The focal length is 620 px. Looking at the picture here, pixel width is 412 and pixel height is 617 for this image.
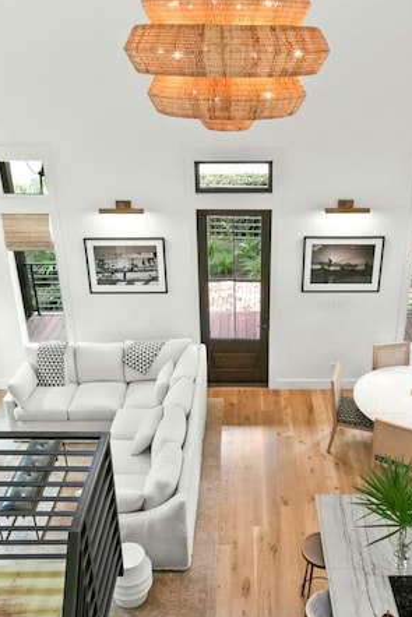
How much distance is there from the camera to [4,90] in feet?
20.9

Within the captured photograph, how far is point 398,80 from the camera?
6126 mm

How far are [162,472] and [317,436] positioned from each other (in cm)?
235

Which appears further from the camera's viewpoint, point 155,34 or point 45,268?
point 45,268

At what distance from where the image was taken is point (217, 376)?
752cm

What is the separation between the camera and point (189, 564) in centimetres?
489

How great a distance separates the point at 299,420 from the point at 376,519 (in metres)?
2.69

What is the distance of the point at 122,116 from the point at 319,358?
3.44 metres

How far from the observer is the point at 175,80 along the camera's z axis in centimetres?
255

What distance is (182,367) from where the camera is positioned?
6265 mm

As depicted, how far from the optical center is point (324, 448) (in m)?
6.32

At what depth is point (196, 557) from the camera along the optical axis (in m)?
5.01

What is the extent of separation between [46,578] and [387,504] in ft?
6.45

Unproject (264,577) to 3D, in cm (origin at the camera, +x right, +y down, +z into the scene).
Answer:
(47, 214, 482)

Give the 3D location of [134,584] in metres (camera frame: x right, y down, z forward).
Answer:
(-0.51, 2.01, 4.45)

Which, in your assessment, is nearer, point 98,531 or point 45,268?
point 98,531

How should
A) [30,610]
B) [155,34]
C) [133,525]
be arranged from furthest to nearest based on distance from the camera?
[133,525]
[30,610]
[155,34]

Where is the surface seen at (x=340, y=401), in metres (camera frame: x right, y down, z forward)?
(1.38, 0.96, 6.24)

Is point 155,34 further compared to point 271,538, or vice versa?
point 271,538

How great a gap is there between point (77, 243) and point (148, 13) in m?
4.54

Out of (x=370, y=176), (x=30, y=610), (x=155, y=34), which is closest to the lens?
(x=155, y=34)

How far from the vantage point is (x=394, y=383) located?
606cm

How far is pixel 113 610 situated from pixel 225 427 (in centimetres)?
251
